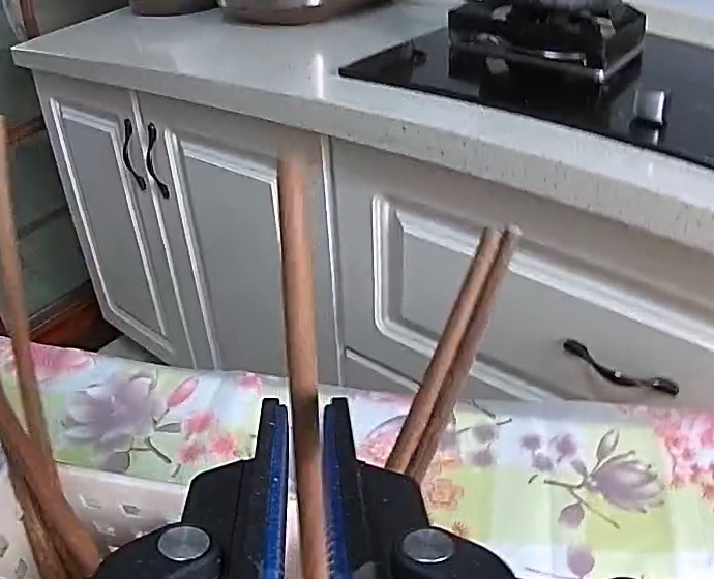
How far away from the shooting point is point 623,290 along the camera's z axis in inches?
22.54

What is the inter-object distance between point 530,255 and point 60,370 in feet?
1.468

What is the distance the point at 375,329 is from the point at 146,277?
1.893 feet

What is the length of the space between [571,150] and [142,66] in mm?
605

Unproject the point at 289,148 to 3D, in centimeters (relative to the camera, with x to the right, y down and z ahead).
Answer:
(-8.1, -17.0, 75.4)

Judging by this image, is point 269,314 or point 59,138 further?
point 59,138

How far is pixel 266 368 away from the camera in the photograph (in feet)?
3.529

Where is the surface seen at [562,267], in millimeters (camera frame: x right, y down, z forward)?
(202, -21, 604)

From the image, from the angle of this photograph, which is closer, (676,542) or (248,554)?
(248,554)

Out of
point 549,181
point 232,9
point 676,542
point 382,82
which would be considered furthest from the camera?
point 232,9

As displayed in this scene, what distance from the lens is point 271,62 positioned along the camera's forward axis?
78.3 centimetres

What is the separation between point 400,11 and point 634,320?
64.3 cm

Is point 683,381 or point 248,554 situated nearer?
point 248,554

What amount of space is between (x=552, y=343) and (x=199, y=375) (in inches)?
14.89

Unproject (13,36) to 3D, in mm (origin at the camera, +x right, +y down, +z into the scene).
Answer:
(-767, -572, 1211)

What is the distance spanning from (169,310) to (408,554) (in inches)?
46.67

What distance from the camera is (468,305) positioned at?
174 millimetres

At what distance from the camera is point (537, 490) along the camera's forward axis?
1.210 ft

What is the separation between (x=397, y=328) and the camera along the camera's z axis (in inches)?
31.68

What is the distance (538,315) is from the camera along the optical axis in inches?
25.50

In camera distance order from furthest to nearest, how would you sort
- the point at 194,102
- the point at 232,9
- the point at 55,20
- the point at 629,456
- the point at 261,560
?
the point at 55,20 → the point at 232,9 → the point at 194,102 → the point at 629,456 → the point at 261,560

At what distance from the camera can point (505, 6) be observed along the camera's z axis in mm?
722

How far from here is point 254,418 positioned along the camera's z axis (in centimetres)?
42.3
